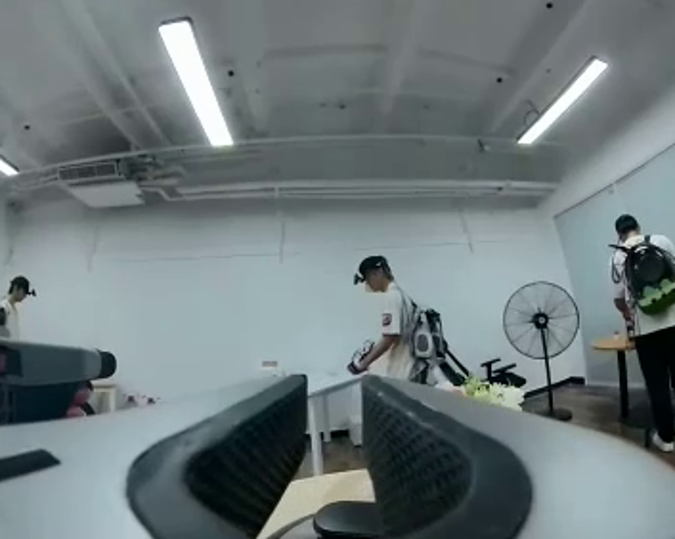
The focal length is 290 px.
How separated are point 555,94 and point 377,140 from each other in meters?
2.47

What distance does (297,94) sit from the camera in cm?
297.7

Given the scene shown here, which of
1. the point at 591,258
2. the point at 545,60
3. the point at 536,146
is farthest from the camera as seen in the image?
the point at 536,146

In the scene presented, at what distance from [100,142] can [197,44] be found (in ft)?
9.08

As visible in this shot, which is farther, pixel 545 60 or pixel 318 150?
pixel 318 150

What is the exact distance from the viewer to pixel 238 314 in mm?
3259

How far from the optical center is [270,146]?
11.440 ft

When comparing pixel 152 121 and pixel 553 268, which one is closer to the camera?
pixel 152 121

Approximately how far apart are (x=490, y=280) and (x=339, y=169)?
2.55m

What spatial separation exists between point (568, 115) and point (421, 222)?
2601 millimetres

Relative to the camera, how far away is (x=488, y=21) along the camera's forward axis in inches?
82.26

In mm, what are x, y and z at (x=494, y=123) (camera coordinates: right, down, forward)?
(2121, -1906, 3268)

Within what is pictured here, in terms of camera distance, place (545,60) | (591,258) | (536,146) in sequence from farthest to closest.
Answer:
(536,146)
(591,258)
(545,60)

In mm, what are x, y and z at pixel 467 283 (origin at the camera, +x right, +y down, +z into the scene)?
(1704, 210, 3612)

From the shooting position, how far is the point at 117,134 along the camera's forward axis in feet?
9.32

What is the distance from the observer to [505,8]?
1907 millimetres

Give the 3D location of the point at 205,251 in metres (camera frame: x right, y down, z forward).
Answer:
(-1.662, -0.207, 3.410)

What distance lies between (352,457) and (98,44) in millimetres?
4369

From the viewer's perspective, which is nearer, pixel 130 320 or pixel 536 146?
pixel 130 320

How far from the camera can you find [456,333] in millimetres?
3433

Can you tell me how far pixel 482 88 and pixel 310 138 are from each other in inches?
93.50

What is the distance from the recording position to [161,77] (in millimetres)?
2276

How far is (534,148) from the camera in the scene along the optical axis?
11.830ft
